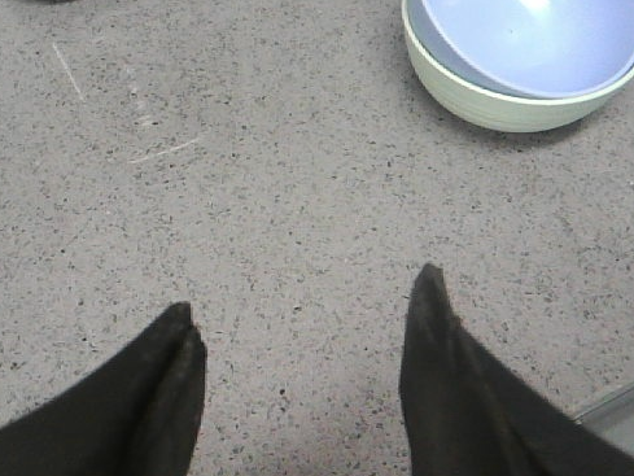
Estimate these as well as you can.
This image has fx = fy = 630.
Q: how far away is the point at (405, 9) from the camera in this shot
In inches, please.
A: Approximately 13.5 in.
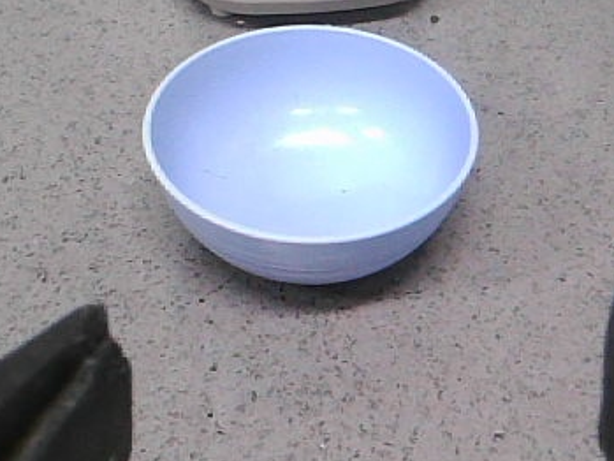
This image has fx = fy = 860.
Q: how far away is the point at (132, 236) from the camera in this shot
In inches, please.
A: Approximately 14.9 in.
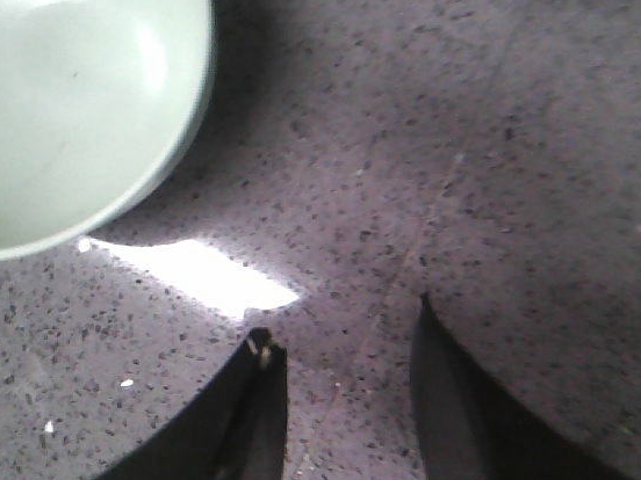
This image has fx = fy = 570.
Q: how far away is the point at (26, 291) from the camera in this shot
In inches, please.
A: Approximately 8.4 in.
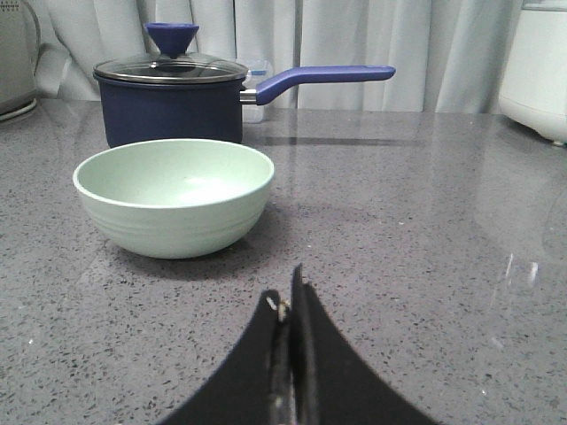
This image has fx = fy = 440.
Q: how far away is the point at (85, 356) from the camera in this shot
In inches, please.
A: Approximately 8.5 in.
